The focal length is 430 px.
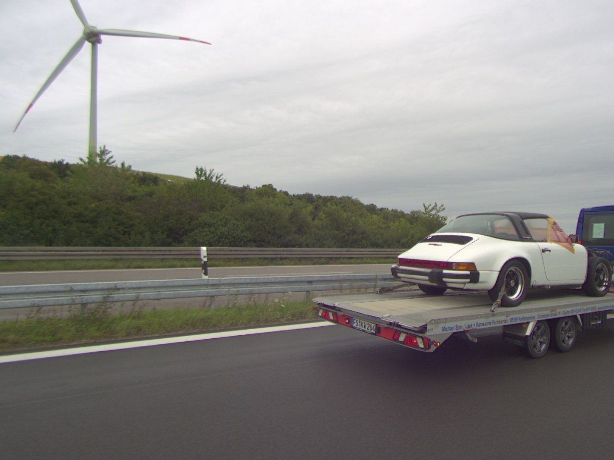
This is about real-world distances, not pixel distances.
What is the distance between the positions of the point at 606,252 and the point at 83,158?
84.9 feet

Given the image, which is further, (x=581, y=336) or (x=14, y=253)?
(x=14, y=253)

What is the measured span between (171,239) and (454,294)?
20612 mm

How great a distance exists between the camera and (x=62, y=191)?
909 inches

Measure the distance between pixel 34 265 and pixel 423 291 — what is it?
17.8 meters

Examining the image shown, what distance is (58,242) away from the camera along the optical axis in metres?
18.6

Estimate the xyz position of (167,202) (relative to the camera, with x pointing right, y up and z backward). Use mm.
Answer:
(-8215, 1544, -25690)

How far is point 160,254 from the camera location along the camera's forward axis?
20.4 m

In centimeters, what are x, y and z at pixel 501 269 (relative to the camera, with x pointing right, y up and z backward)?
(252, -49, -537)

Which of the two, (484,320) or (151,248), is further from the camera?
(151,248)

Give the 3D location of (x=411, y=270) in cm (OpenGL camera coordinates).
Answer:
(114, -42, -455)

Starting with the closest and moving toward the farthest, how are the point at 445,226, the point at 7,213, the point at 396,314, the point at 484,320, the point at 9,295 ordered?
1. the point at 396,314
2. the point at 484,320
3. the point at 445,226
4. the point at 9,295
5. the point at 7,213

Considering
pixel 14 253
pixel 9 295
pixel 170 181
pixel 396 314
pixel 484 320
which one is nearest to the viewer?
pixel 396 314

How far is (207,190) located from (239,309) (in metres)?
25.4

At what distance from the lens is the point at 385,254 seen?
4.56 metres

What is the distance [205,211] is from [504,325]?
2231cm

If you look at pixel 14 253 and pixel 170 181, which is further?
pixel 170 181

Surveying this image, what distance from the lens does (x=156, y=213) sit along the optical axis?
78.6 ft

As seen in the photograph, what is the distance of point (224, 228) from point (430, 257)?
69.2ft

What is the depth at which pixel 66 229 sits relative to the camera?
2096 centimetres

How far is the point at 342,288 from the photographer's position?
14.8 feet

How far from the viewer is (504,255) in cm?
539

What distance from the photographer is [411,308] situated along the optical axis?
4.60 m
